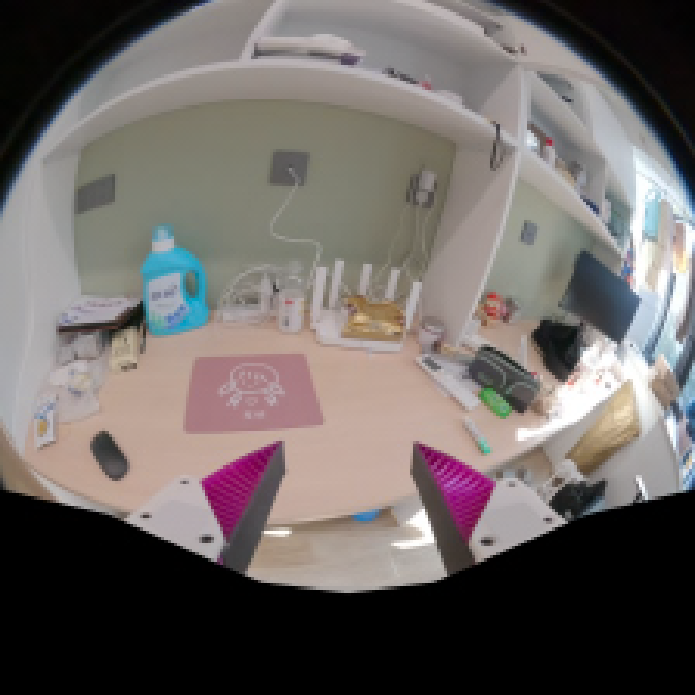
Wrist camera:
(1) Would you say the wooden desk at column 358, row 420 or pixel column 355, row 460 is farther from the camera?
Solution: My answer is the wooden desk at column 358, row 420.
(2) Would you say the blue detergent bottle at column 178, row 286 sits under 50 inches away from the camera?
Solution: yes
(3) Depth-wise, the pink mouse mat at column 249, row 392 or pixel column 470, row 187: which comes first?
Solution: Closer: the pink mouse mat at column 249, row 392
